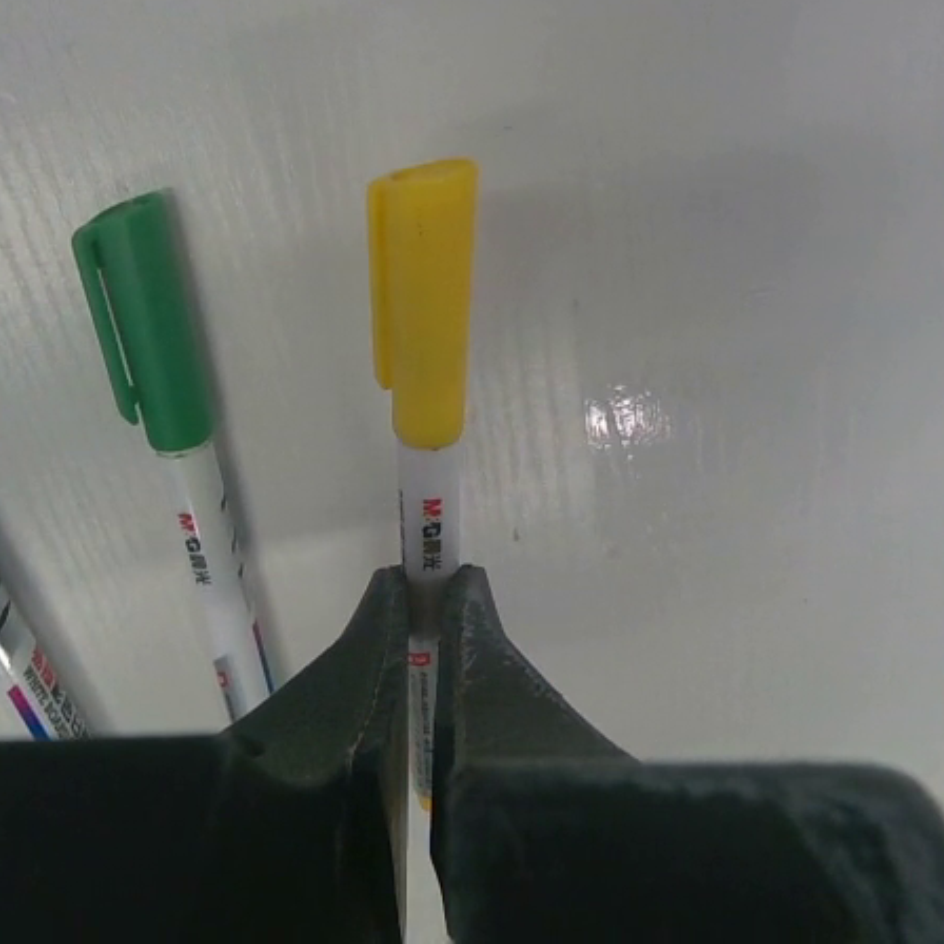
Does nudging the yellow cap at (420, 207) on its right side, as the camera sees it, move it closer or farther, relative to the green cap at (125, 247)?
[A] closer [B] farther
A

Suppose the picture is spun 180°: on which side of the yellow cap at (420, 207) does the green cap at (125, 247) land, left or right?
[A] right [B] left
A

